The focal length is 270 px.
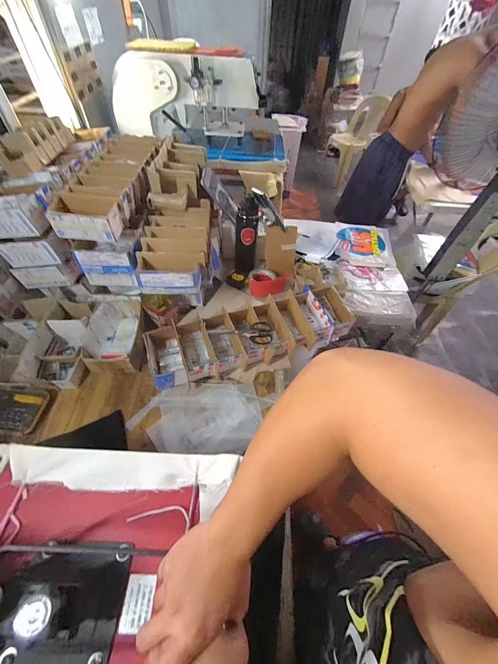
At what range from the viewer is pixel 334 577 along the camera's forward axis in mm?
548

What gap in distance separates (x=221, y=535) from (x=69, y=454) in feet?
1.159

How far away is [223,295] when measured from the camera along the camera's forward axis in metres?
0.979

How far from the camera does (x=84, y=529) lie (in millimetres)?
438

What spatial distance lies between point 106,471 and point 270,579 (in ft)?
1.392

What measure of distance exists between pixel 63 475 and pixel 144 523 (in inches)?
6.56

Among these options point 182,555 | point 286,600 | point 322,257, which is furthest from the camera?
point 322,257

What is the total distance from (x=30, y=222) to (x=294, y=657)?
3.606 feet

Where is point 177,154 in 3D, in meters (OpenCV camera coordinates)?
(-0.261, -0.647, 0.985)

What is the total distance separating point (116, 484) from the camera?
0.473m

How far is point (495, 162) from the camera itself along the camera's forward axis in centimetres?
88.7

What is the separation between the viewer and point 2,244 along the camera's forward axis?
2.409 feet

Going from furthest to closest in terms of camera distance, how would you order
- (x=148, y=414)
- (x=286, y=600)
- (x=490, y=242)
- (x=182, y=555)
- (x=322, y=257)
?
(x=490, y=242)
(x=322, y=257)
(x=148, y=414)
(x=286, y=600)
(x=182, y=555)

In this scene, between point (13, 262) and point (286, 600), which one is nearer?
point (286, 600)

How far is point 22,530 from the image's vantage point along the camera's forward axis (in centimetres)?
43.1

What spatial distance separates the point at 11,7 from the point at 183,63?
585 mm

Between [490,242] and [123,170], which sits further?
[490,242]

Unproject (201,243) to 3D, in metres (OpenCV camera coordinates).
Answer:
(-0.139, -0.261, 0.797)

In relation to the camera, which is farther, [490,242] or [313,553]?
[490,242]

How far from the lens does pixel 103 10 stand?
1308mm

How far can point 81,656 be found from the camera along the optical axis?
0.353 meters

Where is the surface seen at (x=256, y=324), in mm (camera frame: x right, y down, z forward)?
(23, -22, 812)

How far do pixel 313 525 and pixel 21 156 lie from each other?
1221mm
